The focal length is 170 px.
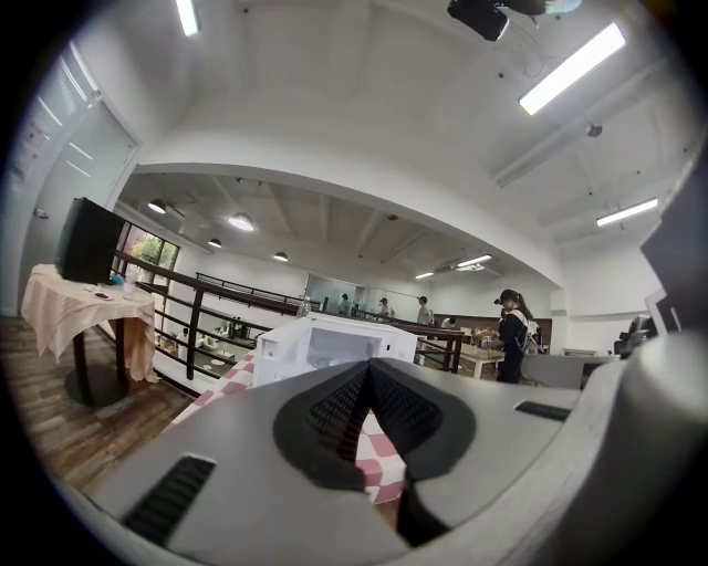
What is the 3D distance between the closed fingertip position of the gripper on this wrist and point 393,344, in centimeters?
56.9

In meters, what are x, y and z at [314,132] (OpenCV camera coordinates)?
(-0.513, -1.578, 1.410)

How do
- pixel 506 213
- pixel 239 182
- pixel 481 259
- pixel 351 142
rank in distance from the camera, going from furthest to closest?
pixel 481 259, pixel 239 182, pixel 506 213, pixel 351 142

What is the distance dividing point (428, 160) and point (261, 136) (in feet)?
6.261

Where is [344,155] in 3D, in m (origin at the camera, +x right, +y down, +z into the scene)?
(-0.184, -1.264, 1.471)

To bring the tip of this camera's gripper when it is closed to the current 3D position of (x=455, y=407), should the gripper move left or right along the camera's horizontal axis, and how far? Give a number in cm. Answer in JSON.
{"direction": "right", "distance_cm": 2.7}

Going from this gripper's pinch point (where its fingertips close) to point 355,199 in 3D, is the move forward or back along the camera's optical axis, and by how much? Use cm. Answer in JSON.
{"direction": "forward", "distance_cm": 148.5}

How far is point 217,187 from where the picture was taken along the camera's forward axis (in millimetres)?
2601

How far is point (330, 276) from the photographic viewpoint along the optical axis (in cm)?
442.1

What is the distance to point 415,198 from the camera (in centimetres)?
161.5

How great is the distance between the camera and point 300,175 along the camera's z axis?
136.1cm

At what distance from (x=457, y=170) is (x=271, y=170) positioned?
86.25 inches

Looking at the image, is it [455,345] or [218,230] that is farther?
[218,230]

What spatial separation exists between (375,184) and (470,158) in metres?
1.680

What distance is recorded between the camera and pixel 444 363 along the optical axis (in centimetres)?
167.7

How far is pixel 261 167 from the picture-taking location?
1.276 meters

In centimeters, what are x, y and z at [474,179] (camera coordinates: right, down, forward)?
(153.7, -137.6, 185.3)

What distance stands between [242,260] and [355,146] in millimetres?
4187

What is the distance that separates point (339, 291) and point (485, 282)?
4334mm

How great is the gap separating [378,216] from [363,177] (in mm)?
1775

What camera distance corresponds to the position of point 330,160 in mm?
1435

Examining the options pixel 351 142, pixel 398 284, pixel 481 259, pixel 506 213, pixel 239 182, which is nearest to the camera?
pixel 351 142

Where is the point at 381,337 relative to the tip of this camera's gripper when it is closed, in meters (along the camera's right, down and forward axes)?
(0.067, 0.184, 0.539)

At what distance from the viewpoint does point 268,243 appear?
13.682 feet

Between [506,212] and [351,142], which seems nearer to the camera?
[351,142]

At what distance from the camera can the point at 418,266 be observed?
4.746 meters

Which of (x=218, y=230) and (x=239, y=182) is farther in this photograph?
(x=218, y=230)
